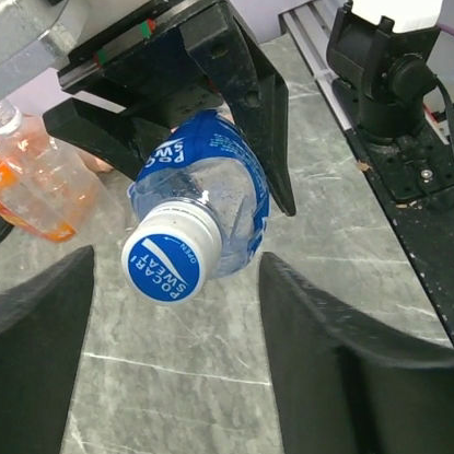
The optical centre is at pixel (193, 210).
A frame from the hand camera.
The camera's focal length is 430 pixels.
> Provide the 3D position vector of the bottle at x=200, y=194 in the camera's frame, axes x right, y up, z backward, in inches.
0.1, 0.3, -6.7
